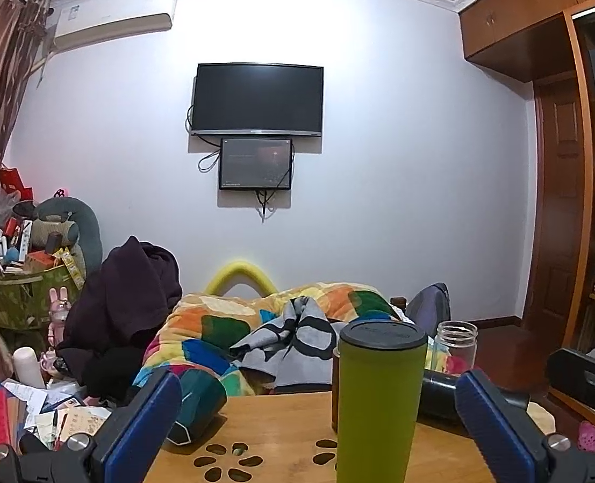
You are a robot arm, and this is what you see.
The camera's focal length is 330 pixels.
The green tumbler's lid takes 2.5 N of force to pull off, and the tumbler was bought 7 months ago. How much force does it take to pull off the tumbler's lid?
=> It takes 2.5 N to pull off the tumbler's lid.
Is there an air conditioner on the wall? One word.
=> Yes
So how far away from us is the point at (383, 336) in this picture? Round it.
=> Roughly 0.2m
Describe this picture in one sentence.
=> A gripper's view of a cluttered bedroom shows a wooden table with a green tumbler and other items, a bed with a colorful quilt behind it, and screens mounted on a white wall.
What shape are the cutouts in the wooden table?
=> Flower shapes
